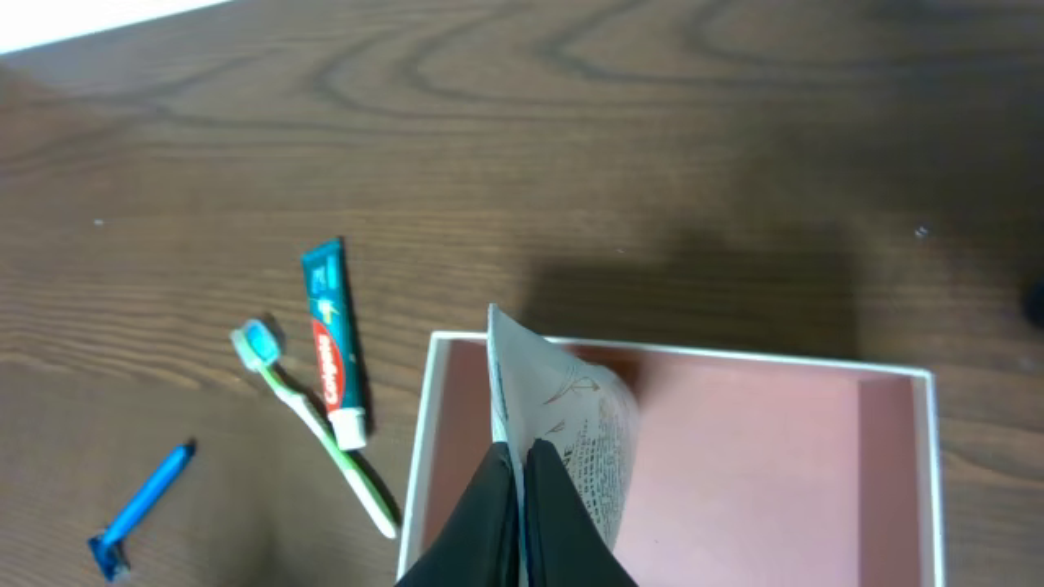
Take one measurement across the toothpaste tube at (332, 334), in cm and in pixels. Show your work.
Actual span ≈ 14.5 cm
Edge pixels: (321, 245), (348, 449)
Span in pixels = √((348 - 321)² + (449 - 245)²) = 206 px
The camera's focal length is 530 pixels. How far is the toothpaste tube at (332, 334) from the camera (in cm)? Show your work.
Depth = focal length × actual span / span in pixels = 530 × 14.5 / 206 = 37.3 cm
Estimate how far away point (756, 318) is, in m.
0.28
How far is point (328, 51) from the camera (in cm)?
43.0
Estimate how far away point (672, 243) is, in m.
0.30
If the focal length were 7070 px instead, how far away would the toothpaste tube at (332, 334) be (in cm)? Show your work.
Depth = focal length × actual span / span in pixels = 7070 × 14.5 / 206 = 497.6 cm
